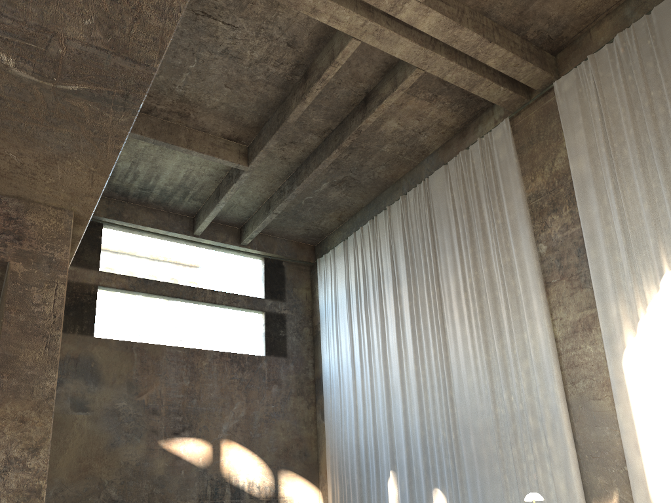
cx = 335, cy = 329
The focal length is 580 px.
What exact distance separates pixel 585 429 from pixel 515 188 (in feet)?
15.8

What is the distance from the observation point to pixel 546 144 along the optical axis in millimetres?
11031

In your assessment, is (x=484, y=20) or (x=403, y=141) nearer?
(x=484, y=20)

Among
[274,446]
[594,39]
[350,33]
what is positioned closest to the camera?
[350,33]

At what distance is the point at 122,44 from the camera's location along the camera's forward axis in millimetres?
3423

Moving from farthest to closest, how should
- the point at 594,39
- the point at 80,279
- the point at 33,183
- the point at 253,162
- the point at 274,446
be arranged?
1. the point at 274,446
2. the point at 80,279
3. the point at 253,162
4. the point at 594,39
5. the point at 33,183

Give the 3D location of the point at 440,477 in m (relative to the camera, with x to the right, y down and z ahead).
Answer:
(2.20, 3.10, 12.07)

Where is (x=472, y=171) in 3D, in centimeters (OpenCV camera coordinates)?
(296, -341, 1240)

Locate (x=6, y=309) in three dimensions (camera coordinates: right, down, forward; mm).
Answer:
(-2655, -161, 4652)

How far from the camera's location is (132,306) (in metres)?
41.8

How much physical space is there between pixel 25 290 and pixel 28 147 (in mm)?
1171

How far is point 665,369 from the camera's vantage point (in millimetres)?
8425

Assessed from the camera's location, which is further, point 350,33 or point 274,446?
point 274,446

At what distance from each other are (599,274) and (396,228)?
5970 mm

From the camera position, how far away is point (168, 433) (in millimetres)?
14522

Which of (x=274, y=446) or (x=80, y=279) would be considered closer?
(x=80, y=279)

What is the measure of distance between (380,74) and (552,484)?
27.3 ft

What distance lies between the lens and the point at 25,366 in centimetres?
460

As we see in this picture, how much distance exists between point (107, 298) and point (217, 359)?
29.2 meters

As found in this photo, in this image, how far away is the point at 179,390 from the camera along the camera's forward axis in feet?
49.2

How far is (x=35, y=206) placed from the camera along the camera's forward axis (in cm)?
501

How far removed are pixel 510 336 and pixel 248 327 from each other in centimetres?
3390

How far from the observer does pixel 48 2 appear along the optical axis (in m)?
3.13
